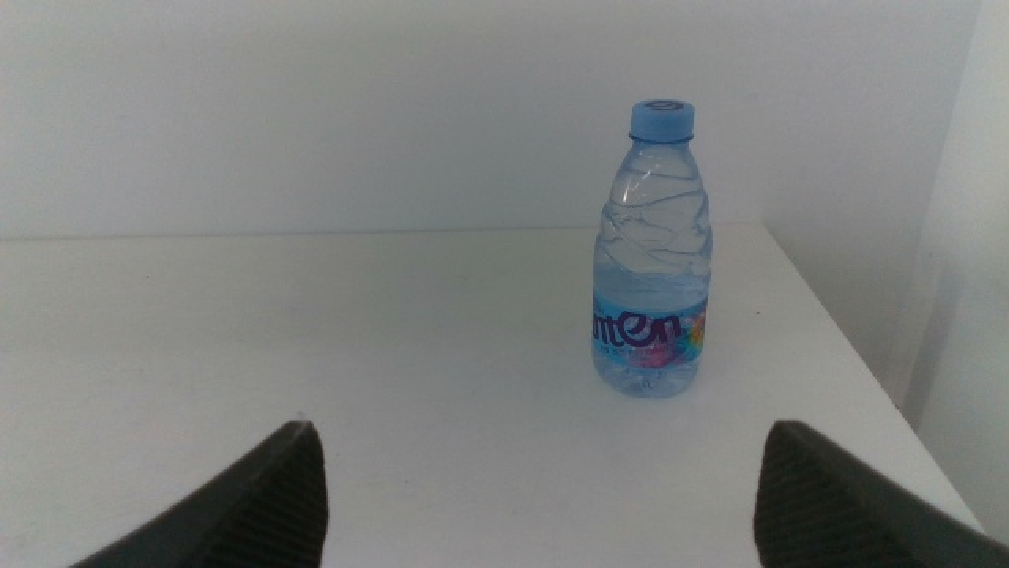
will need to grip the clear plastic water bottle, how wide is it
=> about 61 mm
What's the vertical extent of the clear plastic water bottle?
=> about 165 mm
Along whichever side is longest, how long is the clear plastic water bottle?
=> about 164 mm
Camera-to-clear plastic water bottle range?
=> about 374 mm
